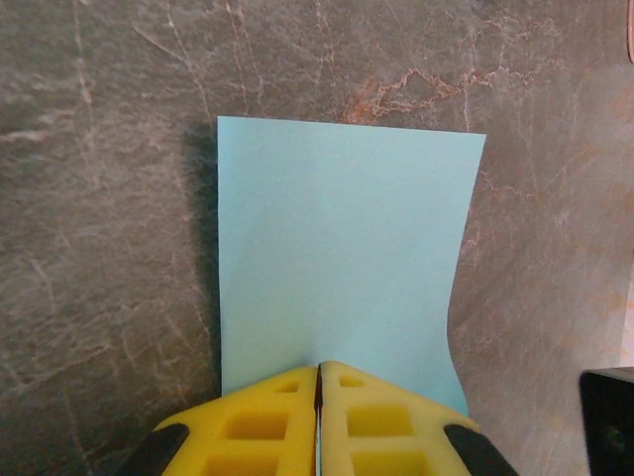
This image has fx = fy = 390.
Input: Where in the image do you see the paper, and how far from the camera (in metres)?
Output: (337, 257), 0.10 m
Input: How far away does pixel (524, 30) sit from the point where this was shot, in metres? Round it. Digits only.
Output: 0.17
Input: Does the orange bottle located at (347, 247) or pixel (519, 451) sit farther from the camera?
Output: Not in frame.
